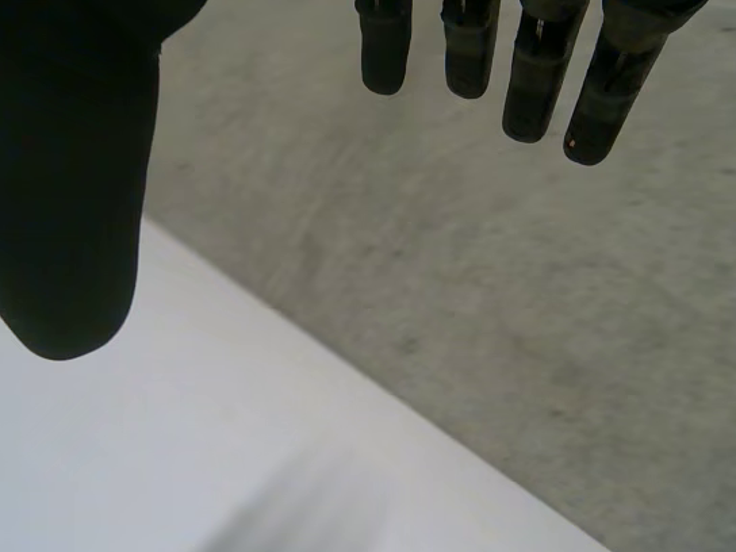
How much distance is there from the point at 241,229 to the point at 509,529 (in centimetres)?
52.1

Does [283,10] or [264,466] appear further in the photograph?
[283,10]

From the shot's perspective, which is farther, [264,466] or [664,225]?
[664,225]

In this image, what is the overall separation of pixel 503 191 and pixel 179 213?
1.548 feet

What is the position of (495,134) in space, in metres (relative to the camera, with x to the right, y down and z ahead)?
(0.154, -0.170, 0.645)

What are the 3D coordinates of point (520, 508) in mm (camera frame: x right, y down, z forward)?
(185, 282, 643)

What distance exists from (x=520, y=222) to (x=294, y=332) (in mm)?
334

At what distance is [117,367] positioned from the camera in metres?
0.508

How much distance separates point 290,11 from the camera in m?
0.705

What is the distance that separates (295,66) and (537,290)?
1.408 ft

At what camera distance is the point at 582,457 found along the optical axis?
0.664m

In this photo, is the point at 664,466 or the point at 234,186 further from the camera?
the point at 234,186

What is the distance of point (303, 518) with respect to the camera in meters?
0.465

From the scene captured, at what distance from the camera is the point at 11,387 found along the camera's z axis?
433 mm

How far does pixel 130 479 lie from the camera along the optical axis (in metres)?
0.418

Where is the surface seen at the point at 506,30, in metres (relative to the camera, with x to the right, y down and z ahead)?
(0.162, -0.287, 0.624)

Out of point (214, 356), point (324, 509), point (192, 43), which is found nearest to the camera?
point (324, 509)

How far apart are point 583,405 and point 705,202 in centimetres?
27.2

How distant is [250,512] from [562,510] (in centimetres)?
43.2

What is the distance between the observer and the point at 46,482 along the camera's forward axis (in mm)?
384

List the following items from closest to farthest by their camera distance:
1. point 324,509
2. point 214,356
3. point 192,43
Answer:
point 324,509
point 214,356
point 192,43

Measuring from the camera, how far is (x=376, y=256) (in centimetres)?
71.2

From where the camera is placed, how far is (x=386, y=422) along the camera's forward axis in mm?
655
